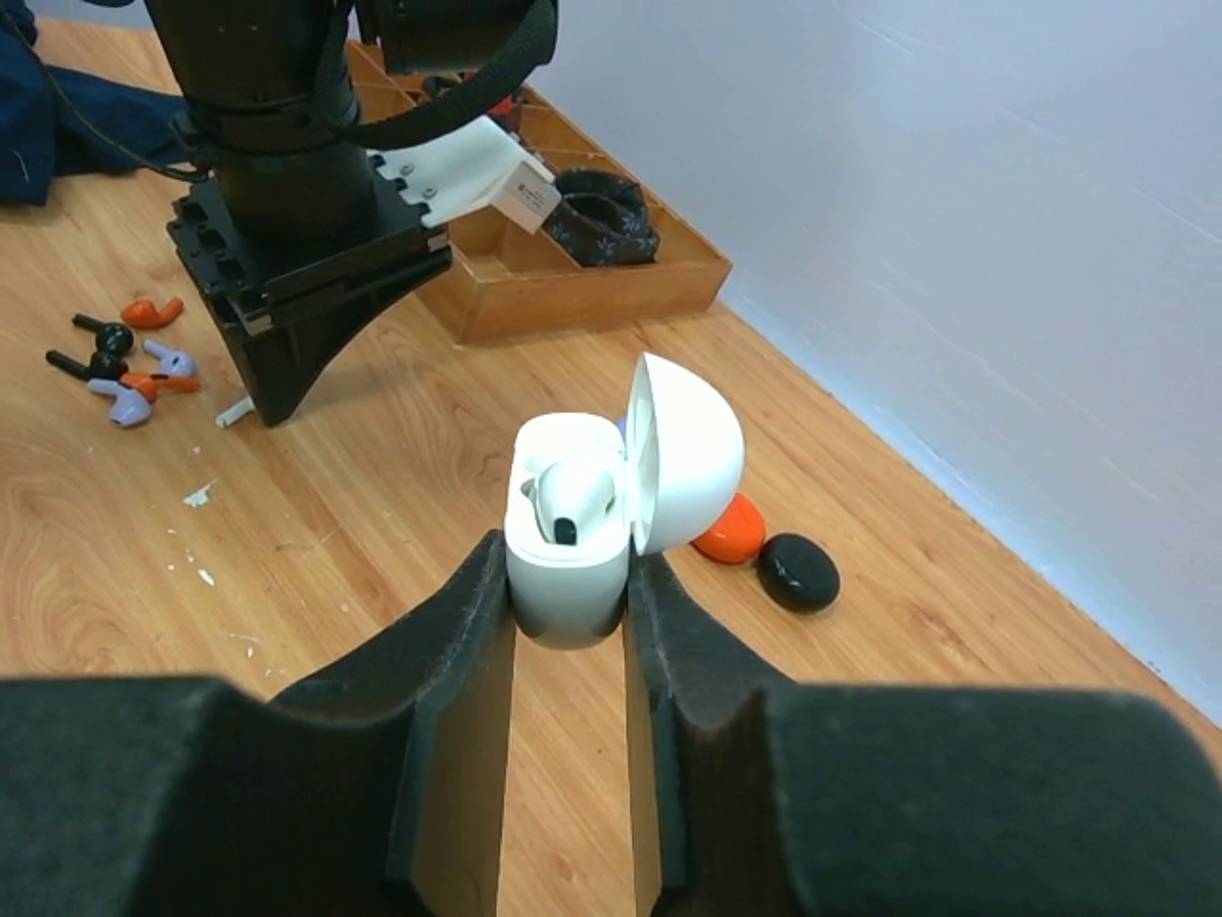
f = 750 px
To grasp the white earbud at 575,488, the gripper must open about 1.3 cm.
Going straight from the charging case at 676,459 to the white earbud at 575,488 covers 1.7 cm.
